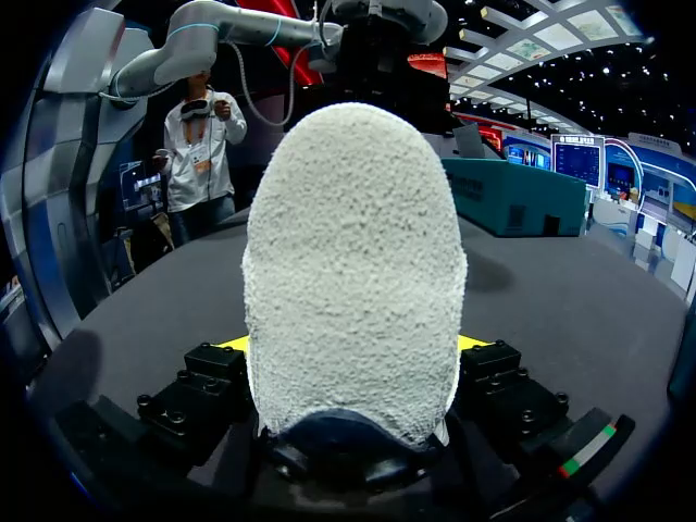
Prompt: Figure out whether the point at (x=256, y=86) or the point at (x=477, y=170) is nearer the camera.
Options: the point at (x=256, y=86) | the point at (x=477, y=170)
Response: the point at (x=477, y=170)

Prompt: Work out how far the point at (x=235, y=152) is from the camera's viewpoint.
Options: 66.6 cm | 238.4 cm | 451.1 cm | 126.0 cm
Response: 238.4 cm

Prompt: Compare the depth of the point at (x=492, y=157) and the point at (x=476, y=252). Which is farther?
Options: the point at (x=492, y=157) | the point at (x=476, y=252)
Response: the point at (x=492, y=157)

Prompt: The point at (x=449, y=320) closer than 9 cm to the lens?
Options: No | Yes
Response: Yes

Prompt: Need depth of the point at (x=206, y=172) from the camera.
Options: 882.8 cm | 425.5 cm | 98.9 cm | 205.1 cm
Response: 98.9 cm

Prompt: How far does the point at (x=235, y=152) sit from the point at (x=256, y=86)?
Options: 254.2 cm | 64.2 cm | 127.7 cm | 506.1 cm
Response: 127.7 cm

